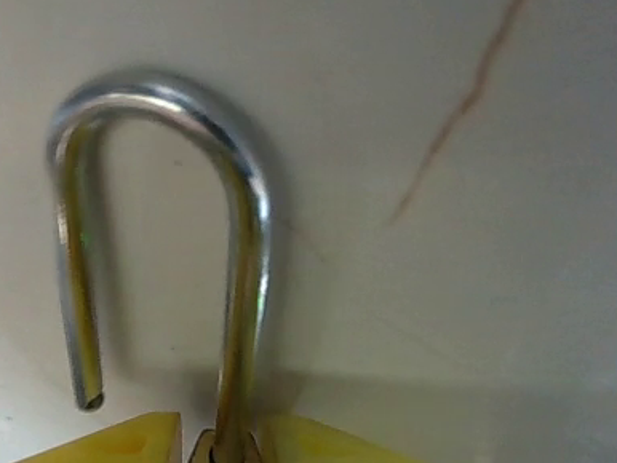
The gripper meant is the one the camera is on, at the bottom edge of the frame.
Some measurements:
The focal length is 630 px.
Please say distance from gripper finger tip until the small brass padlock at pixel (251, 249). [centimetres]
4.2
